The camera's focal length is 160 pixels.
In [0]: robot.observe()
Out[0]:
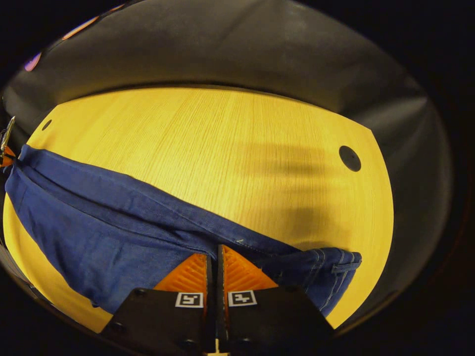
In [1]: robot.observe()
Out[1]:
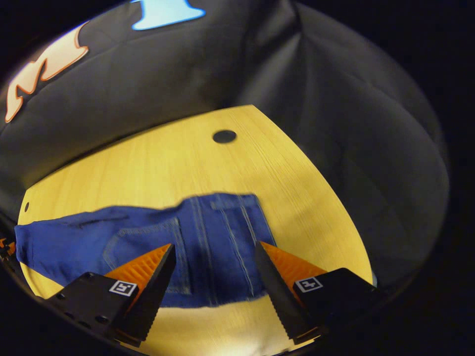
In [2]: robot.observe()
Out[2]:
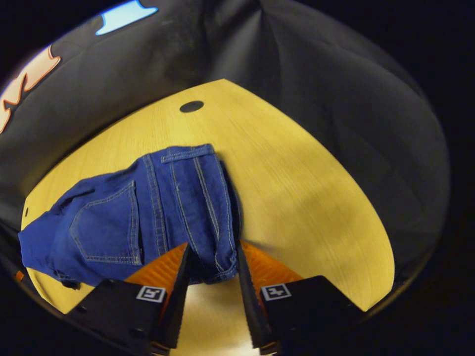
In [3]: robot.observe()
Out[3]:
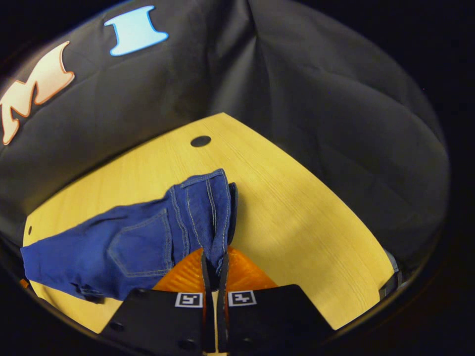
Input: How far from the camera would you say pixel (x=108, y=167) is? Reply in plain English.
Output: Depth: 356 mm.
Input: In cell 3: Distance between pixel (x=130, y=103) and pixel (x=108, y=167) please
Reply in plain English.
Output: It comes to 221 mm.
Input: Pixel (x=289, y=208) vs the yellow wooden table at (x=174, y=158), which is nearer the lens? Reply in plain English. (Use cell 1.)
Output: Pixel (x=289, y=208) is closer to the camera.
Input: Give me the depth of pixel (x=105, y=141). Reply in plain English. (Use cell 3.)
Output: Pixel (x=105, y=141) sits about 322 mm away.
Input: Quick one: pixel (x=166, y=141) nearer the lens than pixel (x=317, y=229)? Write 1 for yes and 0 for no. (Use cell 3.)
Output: 0
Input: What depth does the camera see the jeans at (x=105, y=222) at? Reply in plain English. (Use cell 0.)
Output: I'd say 129 mm.
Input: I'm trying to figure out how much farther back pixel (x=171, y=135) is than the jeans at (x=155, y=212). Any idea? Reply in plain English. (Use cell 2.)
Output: It's 104 mm deeper.
